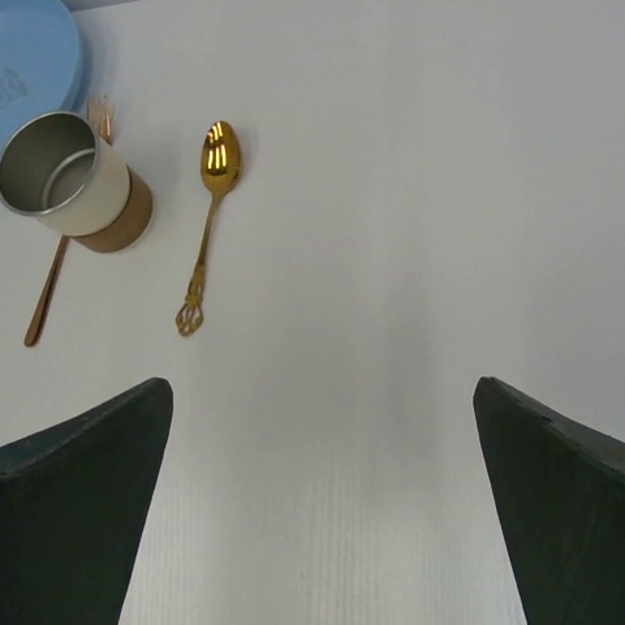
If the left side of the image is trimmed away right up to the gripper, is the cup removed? yes
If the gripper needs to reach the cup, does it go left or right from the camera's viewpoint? left
